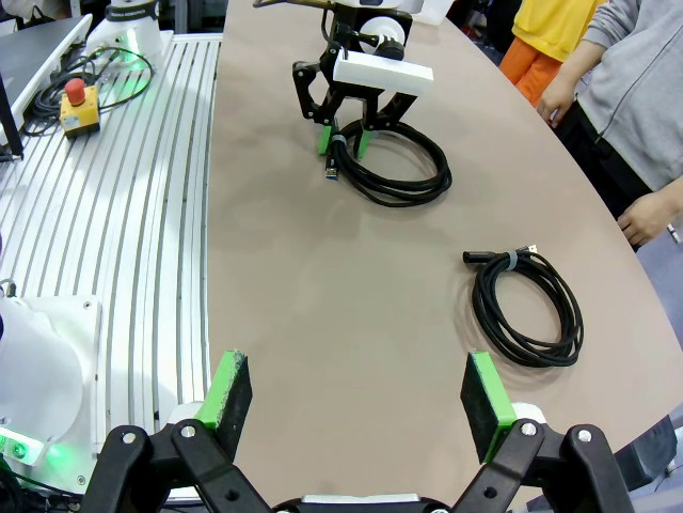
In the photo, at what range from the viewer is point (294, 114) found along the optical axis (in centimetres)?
47.6

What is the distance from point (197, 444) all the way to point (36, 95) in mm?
939

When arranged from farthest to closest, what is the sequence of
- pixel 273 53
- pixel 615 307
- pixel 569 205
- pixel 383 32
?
pixel 273 53 > pixel 569 205 > pixel 615 307 > pixel 383 32

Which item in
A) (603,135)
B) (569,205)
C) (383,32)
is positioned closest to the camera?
(383,32)

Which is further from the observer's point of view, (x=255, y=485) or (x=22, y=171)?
(x=22, y=171)

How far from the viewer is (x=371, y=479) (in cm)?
25.2

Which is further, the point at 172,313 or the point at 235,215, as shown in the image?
the point at 172,313

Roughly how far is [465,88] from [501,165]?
223mm

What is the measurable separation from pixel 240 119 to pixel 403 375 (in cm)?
35.6

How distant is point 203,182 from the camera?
57.5 centimetres

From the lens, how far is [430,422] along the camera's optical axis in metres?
0.286

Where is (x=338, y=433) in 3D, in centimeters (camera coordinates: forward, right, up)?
(26.8, -0.4, -12.3)

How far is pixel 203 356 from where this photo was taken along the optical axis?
42.4 centimetres

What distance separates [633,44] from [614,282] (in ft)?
1.885

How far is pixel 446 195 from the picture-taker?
17.52 inches

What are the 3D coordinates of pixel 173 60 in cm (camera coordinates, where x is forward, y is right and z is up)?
(77.6, -41.1, 49.4)

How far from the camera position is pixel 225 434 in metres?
0.103

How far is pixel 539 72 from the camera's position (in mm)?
1587

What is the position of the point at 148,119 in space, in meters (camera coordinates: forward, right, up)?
(0.638, -0.373, 0.281)

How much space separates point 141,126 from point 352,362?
0.604 metres

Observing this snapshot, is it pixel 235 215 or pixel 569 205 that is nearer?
pixel 235 215

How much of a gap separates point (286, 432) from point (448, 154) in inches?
15.86

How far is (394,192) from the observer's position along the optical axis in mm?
406
